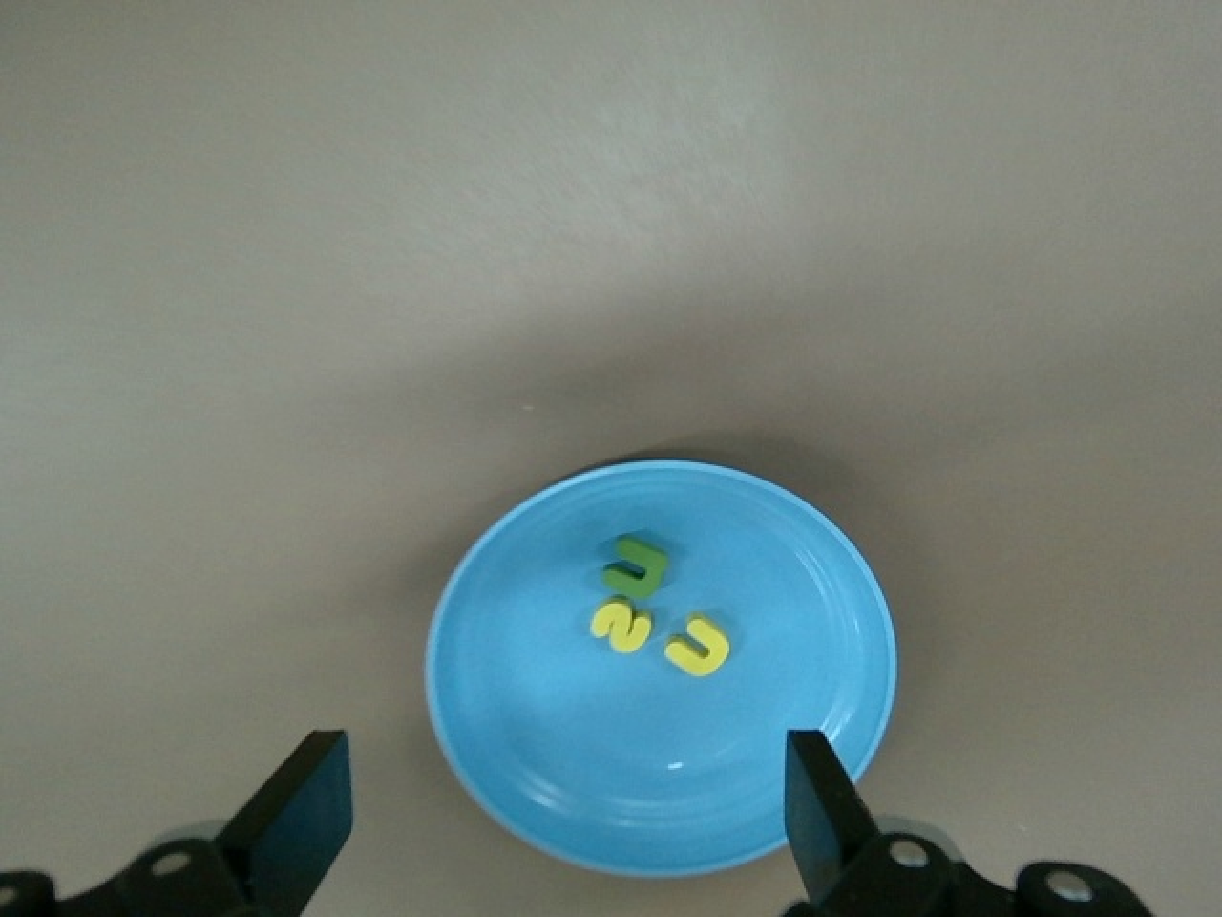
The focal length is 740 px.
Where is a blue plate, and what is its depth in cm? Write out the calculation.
Position in the image: (631, 765)
Edges: (492, 812), (826, 519)
Apparent size = sqrt((826 - 492)^2 + (812 - 519)^2) = 444 px
Actual size: about 19.3 cm
Distance from the camera = focal length * actual size / apparent size = 740 * 19.3 / 444 = 32.2 cm
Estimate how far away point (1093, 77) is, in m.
0.269
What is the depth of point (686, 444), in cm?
30.4
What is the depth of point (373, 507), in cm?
31.1
